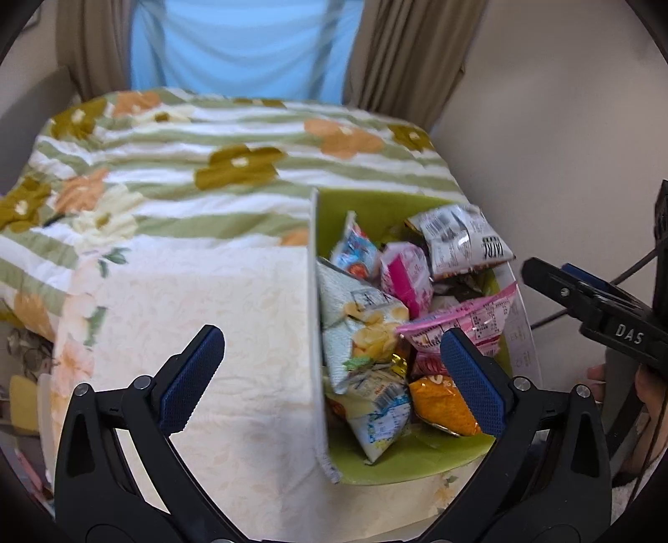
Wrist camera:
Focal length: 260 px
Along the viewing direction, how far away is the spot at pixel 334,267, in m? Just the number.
0.242
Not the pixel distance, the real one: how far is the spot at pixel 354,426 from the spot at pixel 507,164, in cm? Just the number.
109.2
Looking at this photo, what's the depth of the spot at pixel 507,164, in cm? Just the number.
84.0
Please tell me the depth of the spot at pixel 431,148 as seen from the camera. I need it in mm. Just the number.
1054
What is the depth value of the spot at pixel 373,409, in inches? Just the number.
8.4
